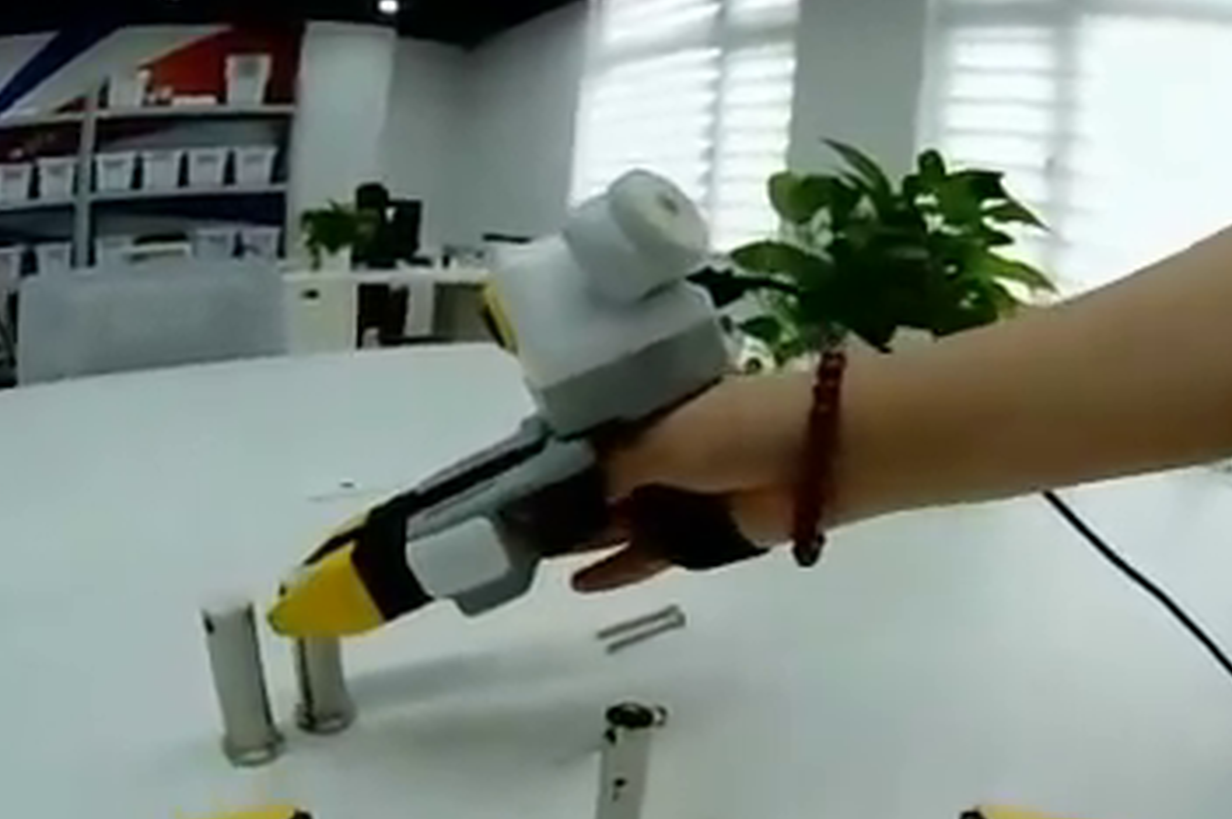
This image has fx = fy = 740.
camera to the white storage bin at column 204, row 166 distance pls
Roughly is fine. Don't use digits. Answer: Four hundred six centimetres.
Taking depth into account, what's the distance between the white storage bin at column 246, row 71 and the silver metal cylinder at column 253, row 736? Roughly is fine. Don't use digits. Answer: Five hundred forty-six centimetres.
